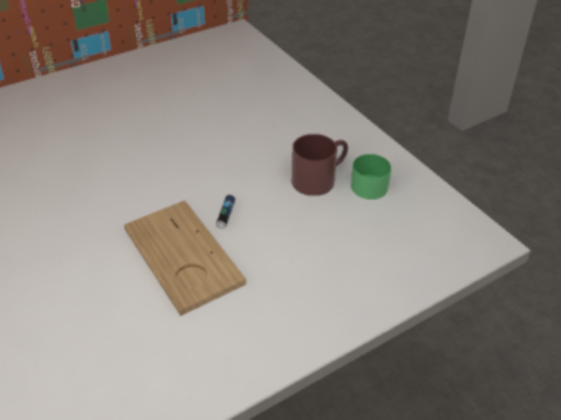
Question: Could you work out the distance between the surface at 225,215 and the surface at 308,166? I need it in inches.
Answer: 6.3

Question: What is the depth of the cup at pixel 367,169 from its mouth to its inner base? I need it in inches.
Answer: 1.8

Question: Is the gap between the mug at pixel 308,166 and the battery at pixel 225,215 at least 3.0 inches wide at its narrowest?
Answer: Yes

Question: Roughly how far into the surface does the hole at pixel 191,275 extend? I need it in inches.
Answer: 0.3

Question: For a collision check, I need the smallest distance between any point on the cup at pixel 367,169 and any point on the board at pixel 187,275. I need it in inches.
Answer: 10.3

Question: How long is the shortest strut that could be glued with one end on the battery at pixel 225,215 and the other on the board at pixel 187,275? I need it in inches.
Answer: 0.7

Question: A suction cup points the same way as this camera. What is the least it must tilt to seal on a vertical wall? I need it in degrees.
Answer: 44

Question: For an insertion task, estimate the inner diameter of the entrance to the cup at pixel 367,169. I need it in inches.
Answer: 2.5

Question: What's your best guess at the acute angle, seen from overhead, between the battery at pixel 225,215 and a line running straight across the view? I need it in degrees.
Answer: 80

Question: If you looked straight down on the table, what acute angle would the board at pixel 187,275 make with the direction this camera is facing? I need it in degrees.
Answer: 33

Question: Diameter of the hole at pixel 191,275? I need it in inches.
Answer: 1.9

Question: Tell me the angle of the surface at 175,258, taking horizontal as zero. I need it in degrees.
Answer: 0

